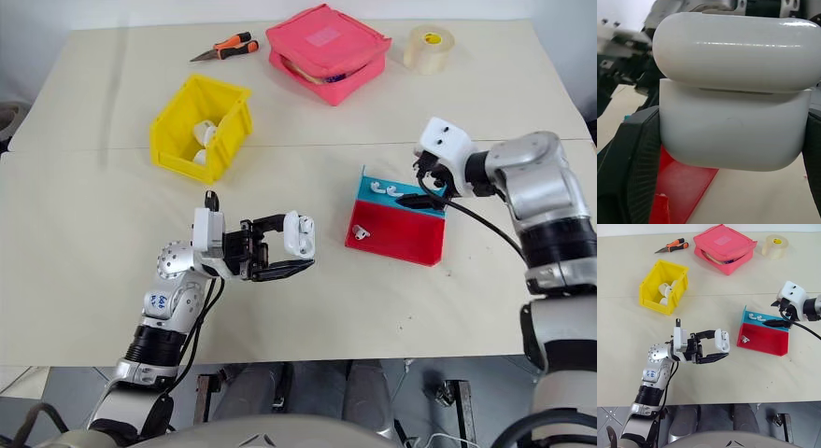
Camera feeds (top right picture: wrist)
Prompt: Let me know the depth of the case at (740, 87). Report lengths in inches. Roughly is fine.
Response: approx. 3 inches

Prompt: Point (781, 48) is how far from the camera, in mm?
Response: approx. 73 millimeters

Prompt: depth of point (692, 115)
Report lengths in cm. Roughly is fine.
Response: approx. 9 centimeters

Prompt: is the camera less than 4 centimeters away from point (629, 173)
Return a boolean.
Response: false

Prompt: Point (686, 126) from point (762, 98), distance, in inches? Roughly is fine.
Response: approx. 1 inch

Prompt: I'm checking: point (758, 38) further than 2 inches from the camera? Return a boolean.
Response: true

